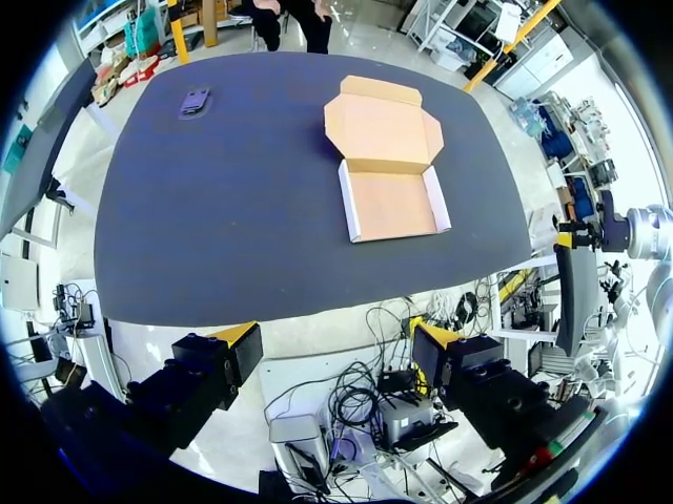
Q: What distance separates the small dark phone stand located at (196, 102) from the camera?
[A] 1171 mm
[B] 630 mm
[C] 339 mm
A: C
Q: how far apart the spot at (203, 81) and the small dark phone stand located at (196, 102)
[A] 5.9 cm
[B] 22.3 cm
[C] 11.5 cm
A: C
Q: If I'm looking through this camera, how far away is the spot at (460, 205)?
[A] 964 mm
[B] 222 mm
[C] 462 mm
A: C
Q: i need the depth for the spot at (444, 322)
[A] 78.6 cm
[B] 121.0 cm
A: B
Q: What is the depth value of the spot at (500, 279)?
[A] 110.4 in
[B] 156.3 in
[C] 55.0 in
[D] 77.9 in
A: C
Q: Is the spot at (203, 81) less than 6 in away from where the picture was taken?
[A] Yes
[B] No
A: B
